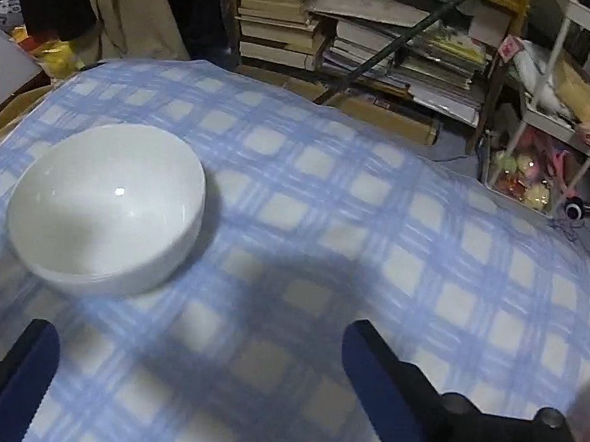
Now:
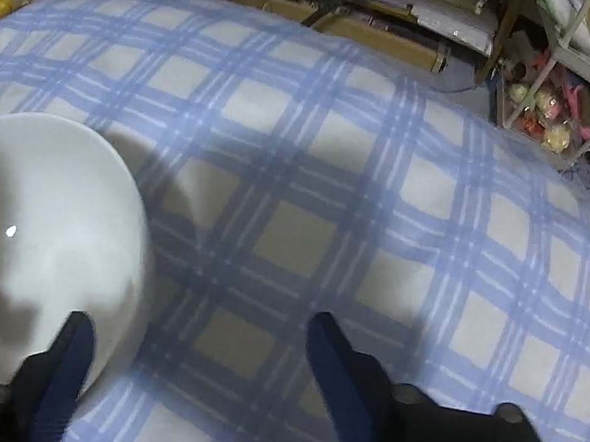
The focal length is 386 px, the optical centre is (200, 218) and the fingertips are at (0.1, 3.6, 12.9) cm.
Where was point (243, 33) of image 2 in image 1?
[264, 100]
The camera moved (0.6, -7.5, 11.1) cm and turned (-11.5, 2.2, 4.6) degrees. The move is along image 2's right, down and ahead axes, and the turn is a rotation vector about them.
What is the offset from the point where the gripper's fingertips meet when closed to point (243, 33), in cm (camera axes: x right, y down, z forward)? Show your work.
Match in image 1: (264, 100)
Lens distortion: too large to triangulate
Depth by eye ≈ 23.2 cm
Right of the camera ≈ 2.8 cm
Down from the camera ≈ -12.2 cm
From the fingertips = (right, down, depth) - fingertips = (2.8, -12.2, 23.2) - (0.1, 3.6, 12.9) = (2.7, -15.8, 10.3) cm
Between the fingers? no
